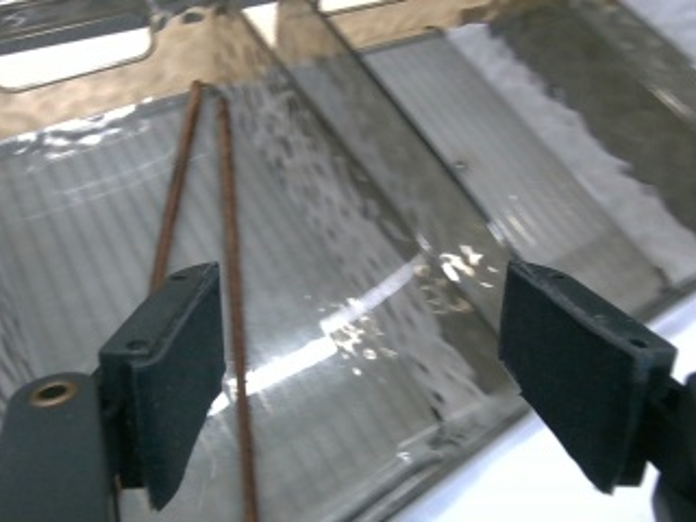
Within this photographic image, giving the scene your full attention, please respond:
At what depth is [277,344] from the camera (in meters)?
0.228

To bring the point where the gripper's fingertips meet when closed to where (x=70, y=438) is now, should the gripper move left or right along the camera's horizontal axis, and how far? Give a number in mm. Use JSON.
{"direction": "left", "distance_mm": 38}

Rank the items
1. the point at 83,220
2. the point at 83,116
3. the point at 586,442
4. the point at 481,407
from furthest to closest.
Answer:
the point at 83,116 → the point at 83,220 → the point at 481,407 → the point at 586,442

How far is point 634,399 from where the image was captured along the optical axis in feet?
0.224

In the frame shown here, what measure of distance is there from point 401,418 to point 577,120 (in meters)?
0.223

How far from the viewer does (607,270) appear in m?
0.291

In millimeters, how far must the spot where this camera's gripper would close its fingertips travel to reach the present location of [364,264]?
115

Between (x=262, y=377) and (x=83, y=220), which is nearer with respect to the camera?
(x=262, y=377)

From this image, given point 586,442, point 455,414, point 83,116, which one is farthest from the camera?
point 83,116

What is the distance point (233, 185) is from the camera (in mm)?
267

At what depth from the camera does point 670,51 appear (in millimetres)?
289

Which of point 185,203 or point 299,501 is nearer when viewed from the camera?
point 299,501

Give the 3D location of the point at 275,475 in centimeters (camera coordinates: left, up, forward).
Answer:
(3.1, -9.1, 19.9)

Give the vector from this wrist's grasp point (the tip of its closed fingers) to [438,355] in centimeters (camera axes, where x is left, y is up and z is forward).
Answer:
(-3.4, -3.3, 9.2)

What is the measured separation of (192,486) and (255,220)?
5.30 inches

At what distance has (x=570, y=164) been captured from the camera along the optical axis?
32.4cm

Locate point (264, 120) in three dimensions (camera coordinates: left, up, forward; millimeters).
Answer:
(46, 77, 258)

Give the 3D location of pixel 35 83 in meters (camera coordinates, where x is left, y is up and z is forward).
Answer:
(0.169, 0.096, 0.246)

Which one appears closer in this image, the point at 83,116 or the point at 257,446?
the point at 257,446

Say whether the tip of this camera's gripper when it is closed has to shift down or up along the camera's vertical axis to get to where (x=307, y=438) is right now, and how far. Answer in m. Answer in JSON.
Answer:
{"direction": "down", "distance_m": 0.071}

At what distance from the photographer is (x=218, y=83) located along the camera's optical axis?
0.295 m

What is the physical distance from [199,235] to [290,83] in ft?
0.302

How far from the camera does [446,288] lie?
0.182 metres

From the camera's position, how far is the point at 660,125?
10.52 inches

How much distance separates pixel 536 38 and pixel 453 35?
7.7cm

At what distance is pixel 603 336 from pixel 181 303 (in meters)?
0.068

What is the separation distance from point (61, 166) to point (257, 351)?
0.152 m
